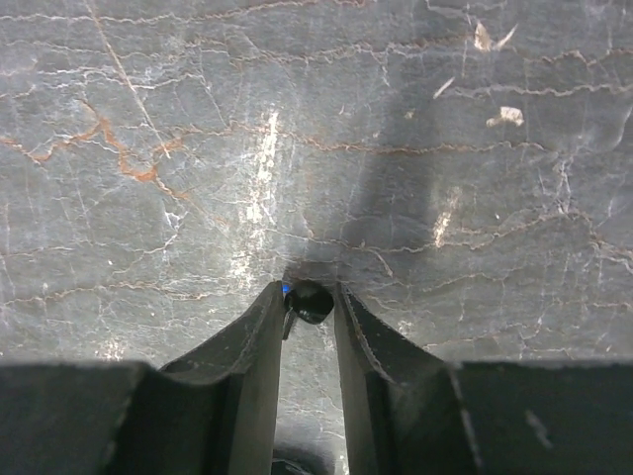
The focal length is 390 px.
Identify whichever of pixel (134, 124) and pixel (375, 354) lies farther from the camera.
pixel (134, 124)
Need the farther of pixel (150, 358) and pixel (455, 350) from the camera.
pixel (150, 358)
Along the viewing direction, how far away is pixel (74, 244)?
about 0.170m
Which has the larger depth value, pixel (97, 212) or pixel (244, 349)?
pixel (97, 212)
